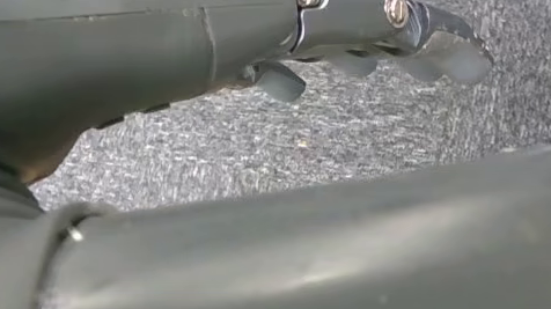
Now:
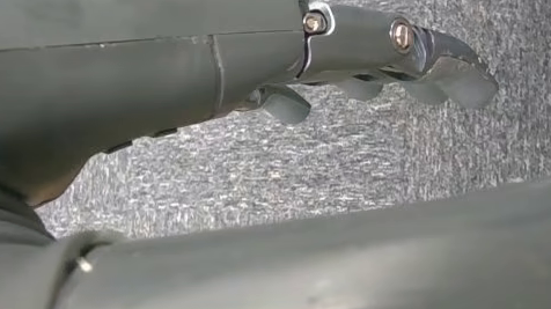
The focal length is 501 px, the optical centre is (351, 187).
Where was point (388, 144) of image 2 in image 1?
[426, 130]
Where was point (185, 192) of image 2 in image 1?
[205, 147]
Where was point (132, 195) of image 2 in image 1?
[148, 140]
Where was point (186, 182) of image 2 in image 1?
[207, 136]
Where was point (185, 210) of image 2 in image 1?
[203, 167]
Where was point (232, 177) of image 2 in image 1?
[256, 139]
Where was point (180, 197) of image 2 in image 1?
[198, 151]
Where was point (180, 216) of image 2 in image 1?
[196, 171]
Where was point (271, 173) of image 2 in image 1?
[298, 141]
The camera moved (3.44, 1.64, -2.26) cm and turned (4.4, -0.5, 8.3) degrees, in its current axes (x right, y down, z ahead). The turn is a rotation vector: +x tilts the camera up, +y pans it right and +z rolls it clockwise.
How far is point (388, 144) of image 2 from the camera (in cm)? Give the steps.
In image 1: (426, 130)
Lens distortion: small
Corrected for the turn = (426, 130) rotated by (-4.4, 0.5, -8.3) degrees = (424, 158)
Shift in x = 424 - 388 = 36 px
Pixels from centre = 424 - 351 = 73 px
Depth = (focal length * move right - pixels from centre * move ahead) / shift = (501 * 3.44 - 73 * (-2.26)) / 36 = (1723.44 - (-164.98)) / 36 = 1888.42 / 36 = 52.5 cm
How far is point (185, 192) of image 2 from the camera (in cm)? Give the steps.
In image 1: (205, 147)
Lens distortion: small
Corrected for the turn = (205, 147) rotated by (-4.4, 0.5, -8.3) degrees = (208, 207)
Shift in x = 208 - 185 = 23 px
Pixels from centre = 208 - 351 = -143 px
Depth = (focal length * move right - pixels from centre * move ahead) / shift = (501 * 3.44 - (-143) * (-2.26)) / 23 = (1723.44 - 323.18) / 23 = 1400.26 / 23 = 60.9 cm
